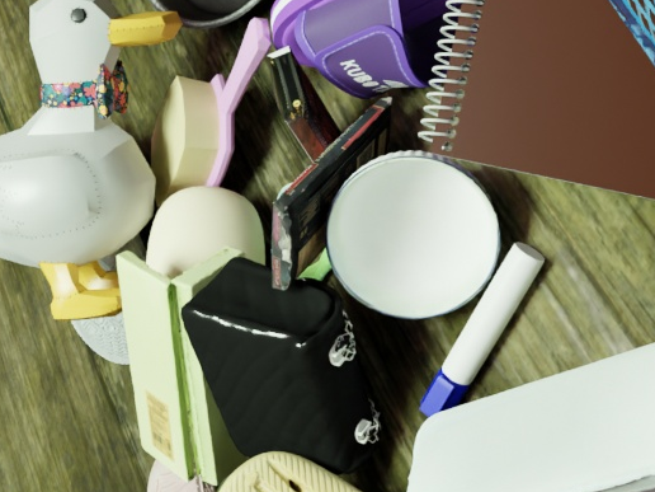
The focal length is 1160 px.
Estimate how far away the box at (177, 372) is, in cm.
90.9
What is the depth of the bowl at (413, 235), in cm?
80.4
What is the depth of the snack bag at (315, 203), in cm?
81.6
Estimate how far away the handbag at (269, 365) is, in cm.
84.8
